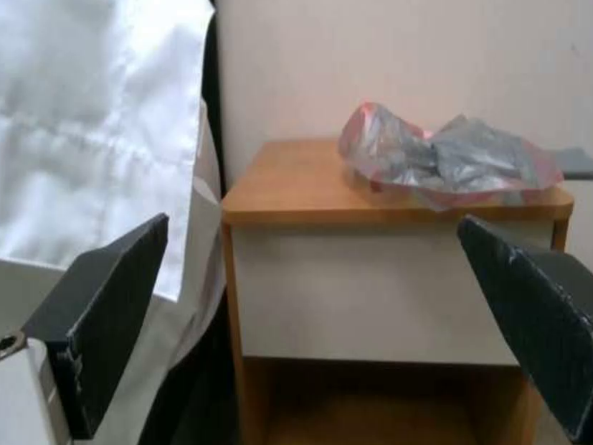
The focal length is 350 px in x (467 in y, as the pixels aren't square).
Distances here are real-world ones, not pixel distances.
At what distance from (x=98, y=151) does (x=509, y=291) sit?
0.16m

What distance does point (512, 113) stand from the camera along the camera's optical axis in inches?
26.35

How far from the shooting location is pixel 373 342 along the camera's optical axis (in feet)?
1.45

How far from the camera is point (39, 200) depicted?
0.14 metres

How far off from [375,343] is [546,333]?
0.37 meters

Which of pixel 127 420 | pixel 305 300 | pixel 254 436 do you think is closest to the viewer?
pixel 127 420

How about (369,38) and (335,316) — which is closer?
(335,316)

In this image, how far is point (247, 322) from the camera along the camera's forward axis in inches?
18.00

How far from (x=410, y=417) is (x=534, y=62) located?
0.53m

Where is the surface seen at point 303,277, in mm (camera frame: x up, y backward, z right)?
(-50, -428, 8)

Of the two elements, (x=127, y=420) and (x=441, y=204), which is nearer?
(x=127, y=420)

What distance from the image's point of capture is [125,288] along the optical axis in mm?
89

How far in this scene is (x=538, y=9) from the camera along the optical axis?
0.62 metres

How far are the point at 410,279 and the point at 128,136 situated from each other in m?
0.34

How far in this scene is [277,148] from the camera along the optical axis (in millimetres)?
653

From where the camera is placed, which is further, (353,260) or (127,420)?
(353,260)

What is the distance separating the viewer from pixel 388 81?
674 mm

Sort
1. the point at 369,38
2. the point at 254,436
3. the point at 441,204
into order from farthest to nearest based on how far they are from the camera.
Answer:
the point at 369,38, the point at 254,436, the point at 441,204

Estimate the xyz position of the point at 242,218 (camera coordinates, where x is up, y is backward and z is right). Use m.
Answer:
(0.004, -0.401, -0.063)

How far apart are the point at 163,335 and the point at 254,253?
16.5 centimetres

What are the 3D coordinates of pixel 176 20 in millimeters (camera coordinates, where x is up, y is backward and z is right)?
(63, -143, -51)

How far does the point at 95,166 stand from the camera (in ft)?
0.49
